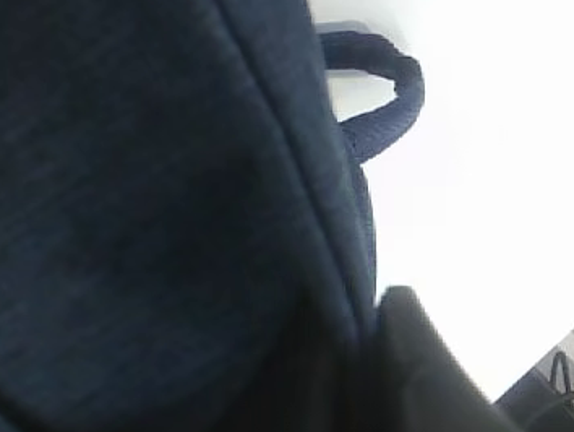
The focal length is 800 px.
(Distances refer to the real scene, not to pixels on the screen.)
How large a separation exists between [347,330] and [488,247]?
0.257 meters

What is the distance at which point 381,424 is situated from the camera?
0.293 ft

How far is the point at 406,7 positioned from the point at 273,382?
0.818ft

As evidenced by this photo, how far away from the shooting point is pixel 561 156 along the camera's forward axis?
0.353 metres

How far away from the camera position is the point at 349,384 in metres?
0.097

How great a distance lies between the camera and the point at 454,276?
344mm

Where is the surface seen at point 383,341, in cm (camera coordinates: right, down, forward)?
(1.2, 1.5, 10.0)

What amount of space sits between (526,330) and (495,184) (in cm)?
7.0

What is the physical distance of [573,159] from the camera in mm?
356

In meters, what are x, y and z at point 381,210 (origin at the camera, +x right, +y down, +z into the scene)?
(0.039, -0.002, 0.327)

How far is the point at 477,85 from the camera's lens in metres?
0.331

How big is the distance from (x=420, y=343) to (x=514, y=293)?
27.2 cm

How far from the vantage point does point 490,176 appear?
0.342 meters

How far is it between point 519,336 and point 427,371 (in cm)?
28.5

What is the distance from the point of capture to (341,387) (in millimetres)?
94

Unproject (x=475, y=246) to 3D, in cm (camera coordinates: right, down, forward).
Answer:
(8.2, 1.3, 34.5)

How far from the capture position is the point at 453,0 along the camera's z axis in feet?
1.052

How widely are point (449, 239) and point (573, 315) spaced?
7.9 centimetres
